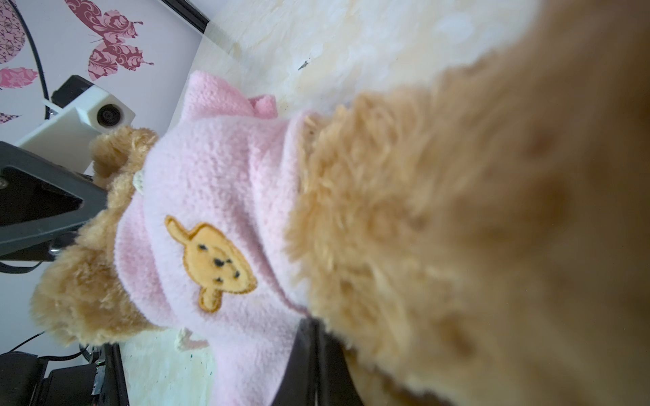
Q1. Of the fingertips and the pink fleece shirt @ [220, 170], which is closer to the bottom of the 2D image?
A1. The fingertips.

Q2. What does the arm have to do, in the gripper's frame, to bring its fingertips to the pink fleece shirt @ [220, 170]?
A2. 3.5 cm to the left / 5.5 cm up / 2.1 cm forward.

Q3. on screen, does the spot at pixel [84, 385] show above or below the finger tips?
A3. Below.

